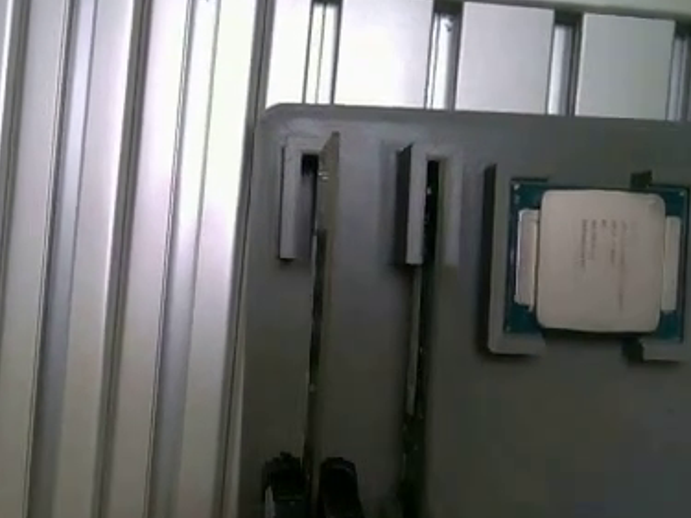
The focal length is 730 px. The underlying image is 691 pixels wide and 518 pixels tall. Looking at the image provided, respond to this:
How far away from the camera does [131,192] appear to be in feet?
0.774

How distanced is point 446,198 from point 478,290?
0.131 ft

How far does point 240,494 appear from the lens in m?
0.233

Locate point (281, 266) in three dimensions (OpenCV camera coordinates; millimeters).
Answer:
(-21, 2, 237)

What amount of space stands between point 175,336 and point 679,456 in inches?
6.68

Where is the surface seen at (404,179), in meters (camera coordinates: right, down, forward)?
(0.018, -0.025, 0.235)

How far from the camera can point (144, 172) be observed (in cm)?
23.7

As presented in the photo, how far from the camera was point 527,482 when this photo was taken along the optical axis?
244mm

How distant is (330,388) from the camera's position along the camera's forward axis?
0.773ft

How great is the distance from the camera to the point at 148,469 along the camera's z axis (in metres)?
0.233

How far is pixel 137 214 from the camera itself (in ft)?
0.774

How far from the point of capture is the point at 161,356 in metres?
0.236

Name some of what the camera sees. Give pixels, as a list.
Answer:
- ram (319, 284)

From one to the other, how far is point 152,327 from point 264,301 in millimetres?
39

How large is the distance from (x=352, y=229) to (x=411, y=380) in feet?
0.171
